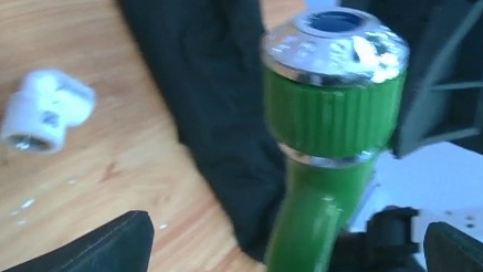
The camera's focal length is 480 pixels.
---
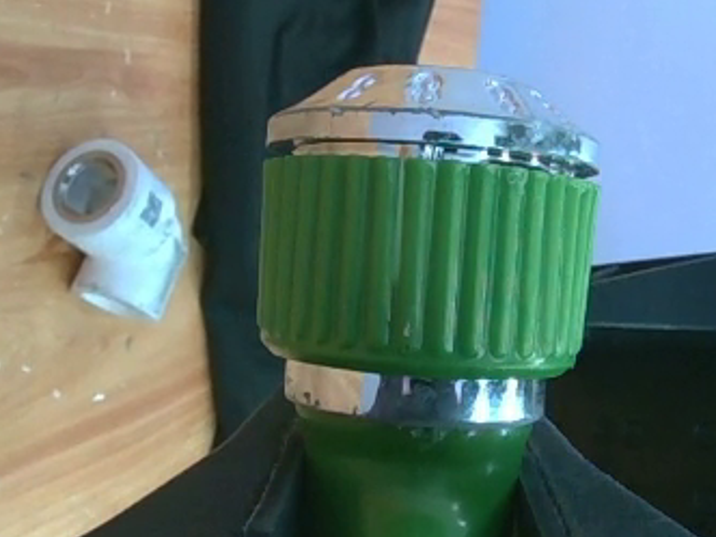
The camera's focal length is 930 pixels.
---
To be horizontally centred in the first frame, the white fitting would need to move right.
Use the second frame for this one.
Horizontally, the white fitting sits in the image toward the left.
